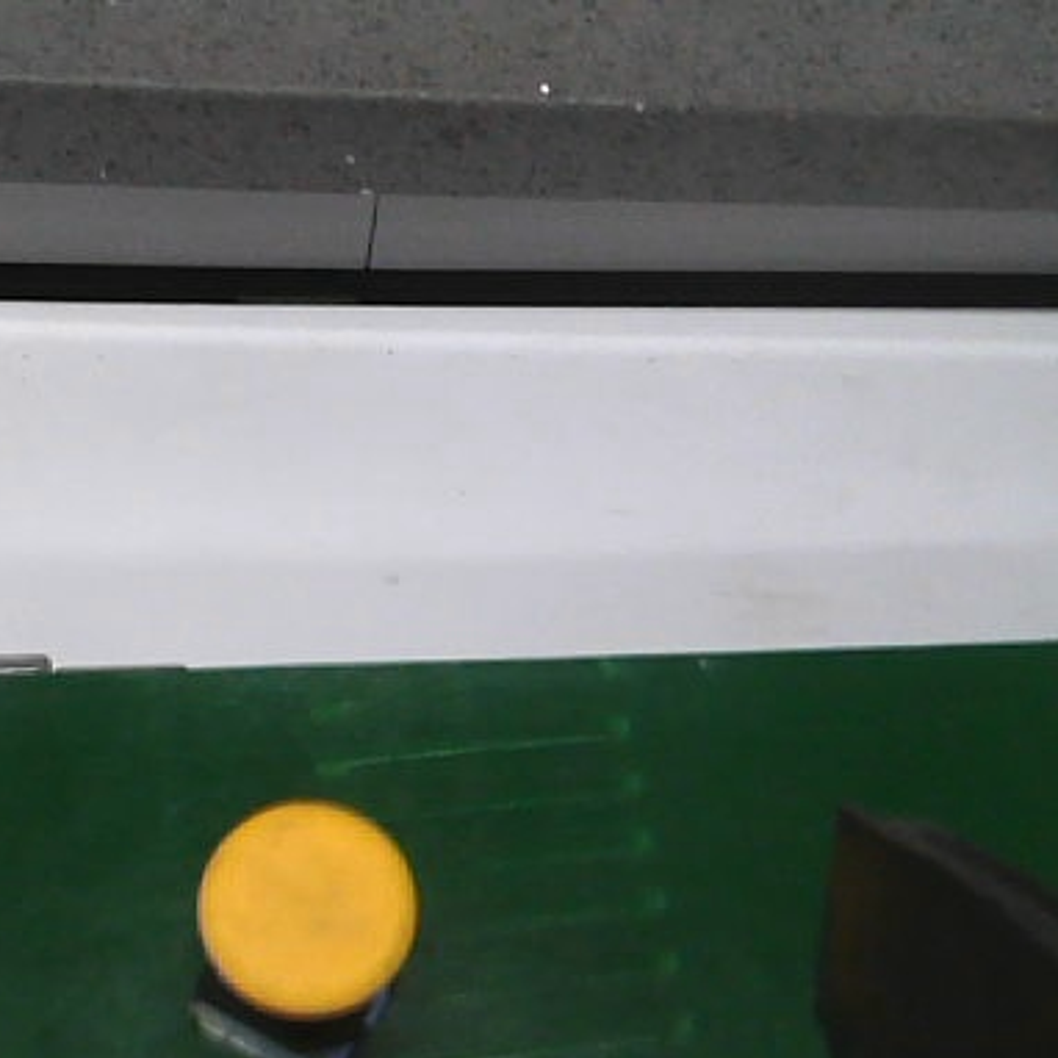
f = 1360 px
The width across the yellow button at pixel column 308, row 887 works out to 0.041 metres.
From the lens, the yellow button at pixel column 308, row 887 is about 0.260 metres away.
